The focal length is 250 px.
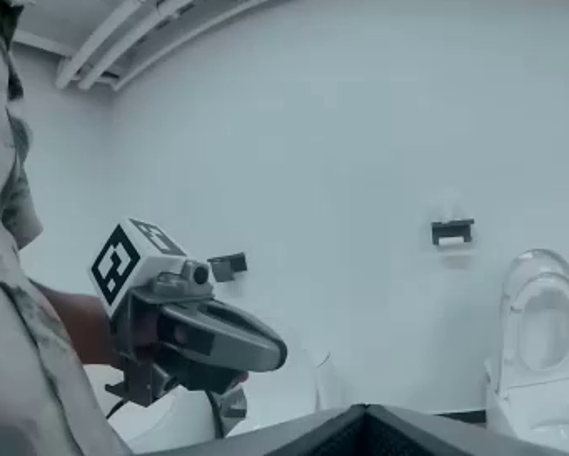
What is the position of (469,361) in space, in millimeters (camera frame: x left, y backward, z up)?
(-902, -902, -658)

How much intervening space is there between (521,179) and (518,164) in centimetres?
7.3

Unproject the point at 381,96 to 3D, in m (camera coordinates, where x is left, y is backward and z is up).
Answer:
(-0.426, -1.134, 0.660)

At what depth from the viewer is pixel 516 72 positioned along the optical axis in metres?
0.822

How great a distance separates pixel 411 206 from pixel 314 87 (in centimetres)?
79.5

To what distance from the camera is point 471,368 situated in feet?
2.934

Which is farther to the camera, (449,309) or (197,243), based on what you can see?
(197,243)

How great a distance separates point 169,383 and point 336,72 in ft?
4.724

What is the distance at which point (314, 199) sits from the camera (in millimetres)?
1288

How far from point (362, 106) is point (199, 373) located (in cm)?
128.9

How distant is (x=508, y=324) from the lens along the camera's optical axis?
2.109 feet

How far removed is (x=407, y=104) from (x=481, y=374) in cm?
143.5

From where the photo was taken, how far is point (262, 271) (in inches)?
56.42

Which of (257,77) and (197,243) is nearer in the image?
(257,77)

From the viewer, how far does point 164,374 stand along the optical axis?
0.648 feet

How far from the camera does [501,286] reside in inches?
33.54

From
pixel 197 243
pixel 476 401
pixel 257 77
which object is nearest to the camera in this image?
pixel 476 401

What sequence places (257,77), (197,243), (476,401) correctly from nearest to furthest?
(476,401)
(257,77)
(197,243)

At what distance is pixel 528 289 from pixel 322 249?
95.7cm

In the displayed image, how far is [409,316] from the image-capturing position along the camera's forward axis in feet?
3.475

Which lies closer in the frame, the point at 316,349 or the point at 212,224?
the point at 316,349

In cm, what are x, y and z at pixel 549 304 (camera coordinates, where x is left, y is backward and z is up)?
(-101.1, -58.7, -25.8)

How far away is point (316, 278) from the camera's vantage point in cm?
128.6
